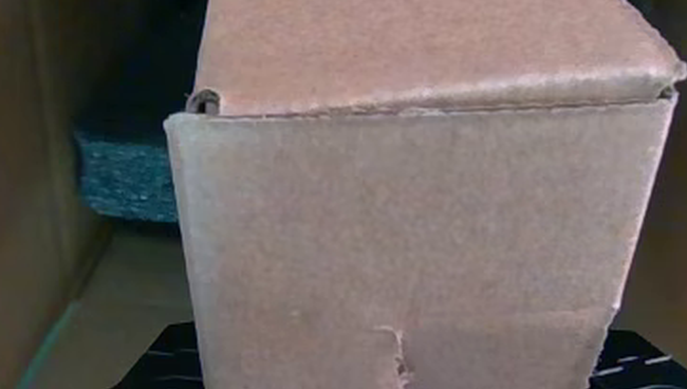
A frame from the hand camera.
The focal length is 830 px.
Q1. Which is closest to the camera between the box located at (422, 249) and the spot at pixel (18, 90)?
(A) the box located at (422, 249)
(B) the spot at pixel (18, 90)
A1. (A)

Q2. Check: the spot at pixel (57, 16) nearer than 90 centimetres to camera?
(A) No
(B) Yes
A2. (B)

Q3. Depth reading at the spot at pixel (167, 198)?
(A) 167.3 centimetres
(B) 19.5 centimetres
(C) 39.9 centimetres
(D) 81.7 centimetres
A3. (C)

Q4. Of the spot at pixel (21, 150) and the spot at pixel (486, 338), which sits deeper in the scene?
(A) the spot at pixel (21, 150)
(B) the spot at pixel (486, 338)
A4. (A)

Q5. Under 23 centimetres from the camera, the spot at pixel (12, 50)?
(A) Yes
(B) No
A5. (B)

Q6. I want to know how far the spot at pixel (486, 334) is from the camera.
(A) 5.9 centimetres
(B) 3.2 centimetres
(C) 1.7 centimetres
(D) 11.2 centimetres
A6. (D)

